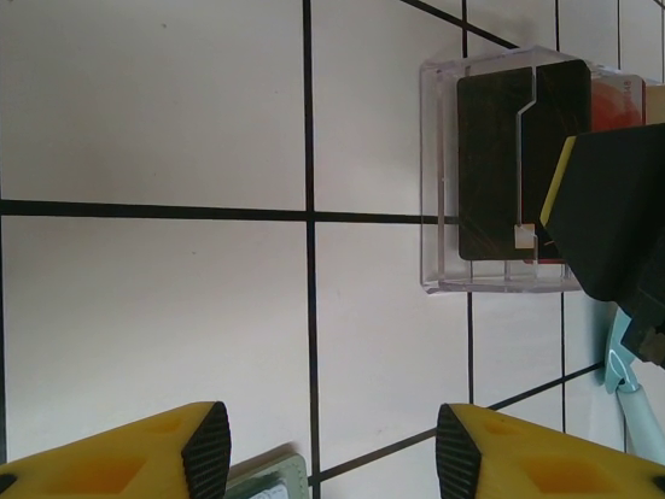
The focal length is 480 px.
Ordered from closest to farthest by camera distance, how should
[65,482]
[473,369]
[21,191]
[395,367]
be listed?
[65,482]
[21,191]
[395,367]
[473,369]

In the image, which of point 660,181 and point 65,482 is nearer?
point 65,482

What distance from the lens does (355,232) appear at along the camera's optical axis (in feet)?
0.64

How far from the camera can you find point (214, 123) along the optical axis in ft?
0.51

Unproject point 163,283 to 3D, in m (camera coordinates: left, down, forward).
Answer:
(0.052, 0.010, 0.145)

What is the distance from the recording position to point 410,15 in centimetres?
21.7

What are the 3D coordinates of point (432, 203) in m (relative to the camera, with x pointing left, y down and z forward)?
(-0.047, -0.022, 0.223)

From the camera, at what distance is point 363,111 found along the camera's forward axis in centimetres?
19.8

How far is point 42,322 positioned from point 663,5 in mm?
545

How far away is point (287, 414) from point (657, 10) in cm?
47.8

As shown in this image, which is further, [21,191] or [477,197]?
[477,197]

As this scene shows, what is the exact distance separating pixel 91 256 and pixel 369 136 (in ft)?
0.39

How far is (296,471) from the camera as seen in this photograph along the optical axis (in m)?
0.17

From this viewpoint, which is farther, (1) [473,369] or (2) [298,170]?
(1) [473,369]

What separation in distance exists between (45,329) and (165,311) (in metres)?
0.03

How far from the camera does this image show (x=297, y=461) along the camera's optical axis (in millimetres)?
175

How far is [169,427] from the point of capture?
0.08m

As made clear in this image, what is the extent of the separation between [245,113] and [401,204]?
0.268ft

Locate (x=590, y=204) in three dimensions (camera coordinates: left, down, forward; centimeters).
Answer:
(-8.4, -1.5, 15.5)

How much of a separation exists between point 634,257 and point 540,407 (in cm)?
17.3

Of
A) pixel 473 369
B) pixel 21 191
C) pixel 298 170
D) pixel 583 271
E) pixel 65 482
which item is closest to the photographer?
pixel 65 482

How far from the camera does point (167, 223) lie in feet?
0.48

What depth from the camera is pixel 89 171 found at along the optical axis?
132mm
